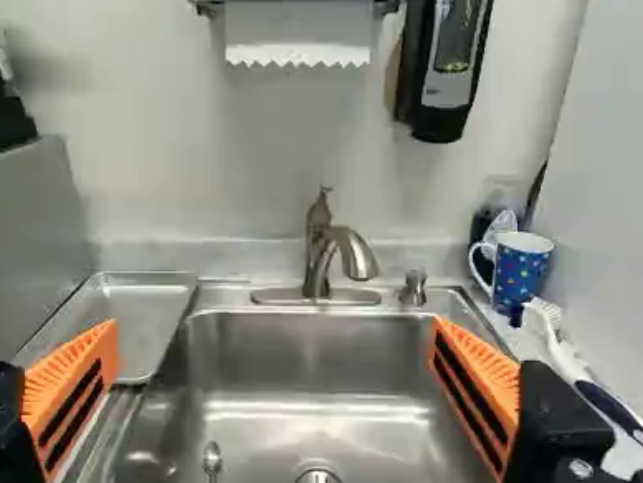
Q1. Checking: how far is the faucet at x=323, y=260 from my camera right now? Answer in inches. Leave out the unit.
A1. 28.8

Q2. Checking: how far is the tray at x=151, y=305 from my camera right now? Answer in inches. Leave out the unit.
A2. 29.8

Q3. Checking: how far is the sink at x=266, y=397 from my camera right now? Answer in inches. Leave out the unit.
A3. 31.6

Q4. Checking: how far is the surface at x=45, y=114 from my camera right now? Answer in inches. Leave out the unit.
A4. 28.3

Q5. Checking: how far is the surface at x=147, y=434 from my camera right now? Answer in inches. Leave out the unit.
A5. 21.1

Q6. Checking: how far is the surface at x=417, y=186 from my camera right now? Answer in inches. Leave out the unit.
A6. 33.5

